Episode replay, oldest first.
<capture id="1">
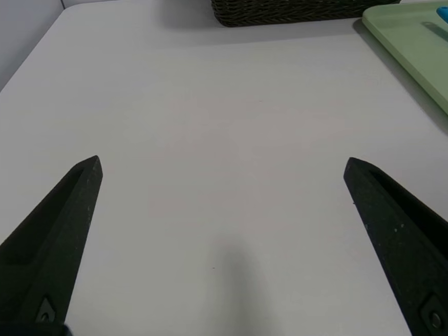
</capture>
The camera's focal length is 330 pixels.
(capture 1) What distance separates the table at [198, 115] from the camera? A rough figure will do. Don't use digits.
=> thirty centimetres
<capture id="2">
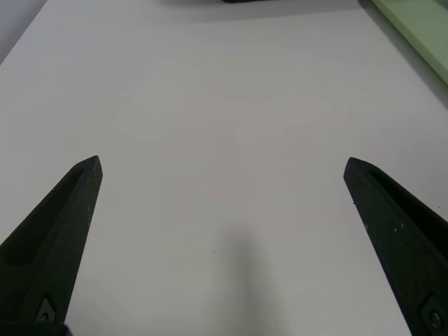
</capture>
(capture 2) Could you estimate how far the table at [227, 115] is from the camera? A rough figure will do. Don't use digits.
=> twenty-eight centimetres
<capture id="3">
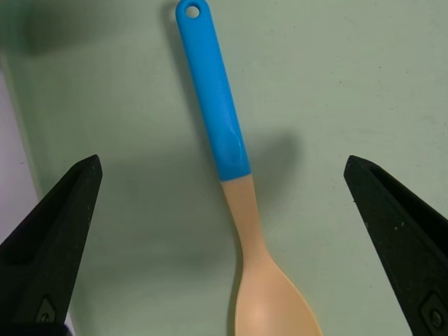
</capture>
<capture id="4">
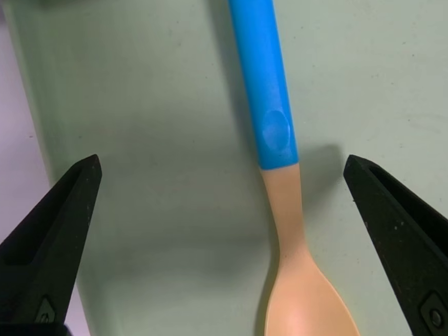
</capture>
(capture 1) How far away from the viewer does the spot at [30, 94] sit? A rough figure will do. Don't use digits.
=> thirty-five centimetres
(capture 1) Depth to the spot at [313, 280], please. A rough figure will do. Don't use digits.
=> nineteen centimetres
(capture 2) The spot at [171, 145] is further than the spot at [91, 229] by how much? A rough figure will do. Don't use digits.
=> five centimetres
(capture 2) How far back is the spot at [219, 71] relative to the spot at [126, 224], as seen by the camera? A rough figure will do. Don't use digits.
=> eleven centimetres
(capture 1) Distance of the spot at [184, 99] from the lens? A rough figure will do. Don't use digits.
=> thirty-three centimetres
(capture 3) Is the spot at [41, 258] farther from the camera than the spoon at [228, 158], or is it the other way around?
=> the spoon at [228, 158]
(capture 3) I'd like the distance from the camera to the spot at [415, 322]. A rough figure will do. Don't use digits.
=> nine centimetres
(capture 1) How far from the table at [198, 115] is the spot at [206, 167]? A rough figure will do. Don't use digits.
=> seven centimetres
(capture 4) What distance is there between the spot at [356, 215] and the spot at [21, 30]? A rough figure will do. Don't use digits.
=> sixteen centimetres
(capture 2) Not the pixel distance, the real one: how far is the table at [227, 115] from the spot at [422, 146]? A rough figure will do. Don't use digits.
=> fourteen centimetres
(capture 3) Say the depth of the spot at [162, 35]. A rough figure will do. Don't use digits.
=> fifteen centimetres
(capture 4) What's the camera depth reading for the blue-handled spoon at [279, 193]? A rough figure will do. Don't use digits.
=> thirteen centimetres
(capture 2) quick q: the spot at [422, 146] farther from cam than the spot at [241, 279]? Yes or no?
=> yes
